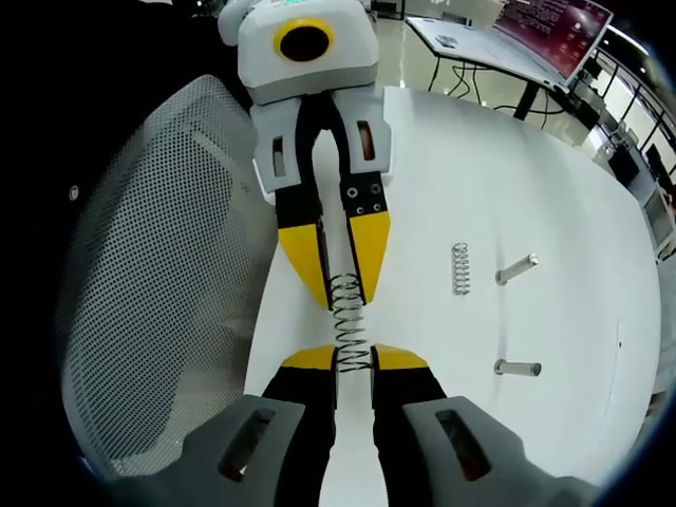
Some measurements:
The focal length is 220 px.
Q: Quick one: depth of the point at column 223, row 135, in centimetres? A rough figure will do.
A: 18
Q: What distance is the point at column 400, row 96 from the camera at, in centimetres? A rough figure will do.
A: 34
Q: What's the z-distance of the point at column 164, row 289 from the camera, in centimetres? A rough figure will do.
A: 14
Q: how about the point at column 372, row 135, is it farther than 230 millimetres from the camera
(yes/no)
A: no
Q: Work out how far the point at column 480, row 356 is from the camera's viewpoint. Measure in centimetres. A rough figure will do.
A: 17
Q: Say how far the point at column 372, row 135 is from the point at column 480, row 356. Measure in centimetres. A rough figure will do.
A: 21
